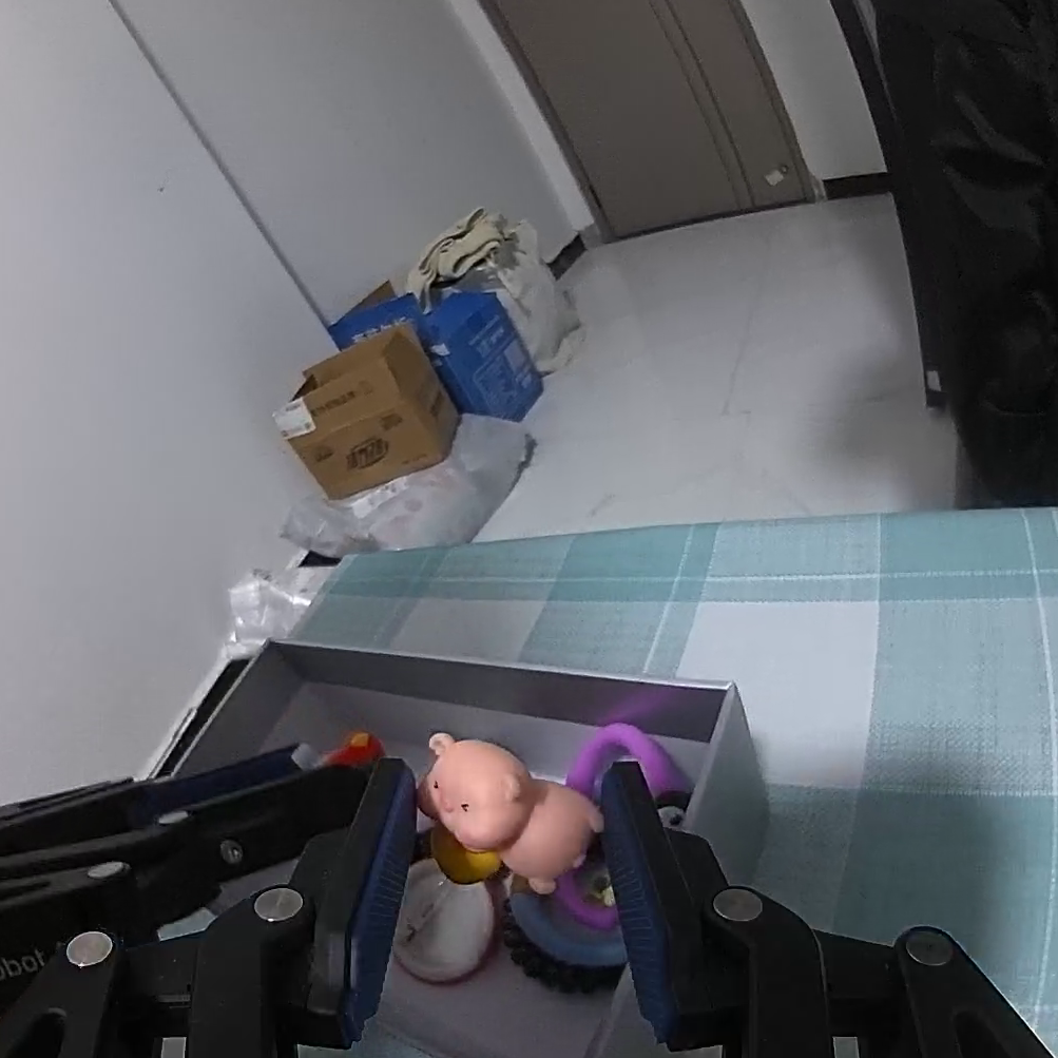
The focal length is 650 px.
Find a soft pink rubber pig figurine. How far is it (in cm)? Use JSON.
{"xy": [485, 799], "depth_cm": 11.0}
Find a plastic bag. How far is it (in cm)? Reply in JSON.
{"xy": [444, 503], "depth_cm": 108.5}
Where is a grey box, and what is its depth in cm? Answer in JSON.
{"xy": [533, 704], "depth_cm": 18.3}
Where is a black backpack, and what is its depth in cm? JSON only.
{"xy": [1031, 346], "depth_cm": 24.9}
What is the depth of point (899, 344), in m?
1.00
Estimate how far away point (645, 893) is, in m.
0.08
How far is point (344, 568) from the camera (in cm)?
38.2
